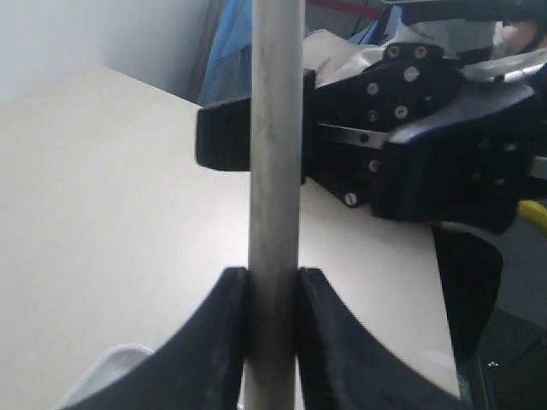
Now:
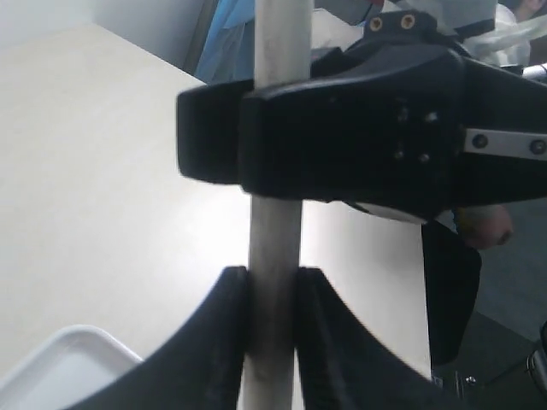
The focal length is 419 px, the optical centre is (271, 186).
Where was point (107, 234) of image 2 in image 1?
[139, 260]
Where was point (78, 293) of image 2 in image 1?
[119, 316]
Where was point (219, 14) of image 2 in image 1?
[216, 45]
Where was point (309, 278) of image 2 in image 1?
on the gripper
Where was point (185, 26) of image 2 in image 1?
[185, 60]
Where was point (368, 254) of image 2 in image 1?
[383, 258]
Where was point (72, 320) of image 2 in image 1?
[117, 341]
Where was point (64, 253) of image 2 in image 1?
[103, 280]
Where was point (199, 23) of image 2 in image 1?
[198, 55]
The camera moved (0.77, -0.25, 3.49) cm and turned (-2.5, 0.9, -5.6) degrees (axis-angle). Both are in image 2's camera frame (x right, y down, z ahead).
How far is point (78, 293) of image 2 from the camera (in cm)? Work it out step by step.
Match in image 1: (119, 316)
Lens distortion: small
With the camera's turn undone = (119, 316) rotated by (2.5, -0.9, 5.6) degrees = (102, 281)
Shift in x = 102 - 78 = 24 px
Pixels from centre = 102 - 271 = -169 px
Depth = (focal length * move right - pixels from centre * move ahead) / shift = (419 * 0.77 - (-169) * 3.49) / 24 = (322.63 - (-589.81)) / 24 = 912.44 / 24 = 38.0 cm
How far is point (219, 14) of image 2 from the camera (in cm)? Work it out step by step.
Match in image 1: (216, 45)
Lens distortion: small
With the camera's turn undone = (216, 45) rotated by (2.5, -0.9, 5.6) degrees = (224, 19)
Shift in x = 224 - 219 = 5 px, too small to triangulate
Depth ~ 123.3 cm
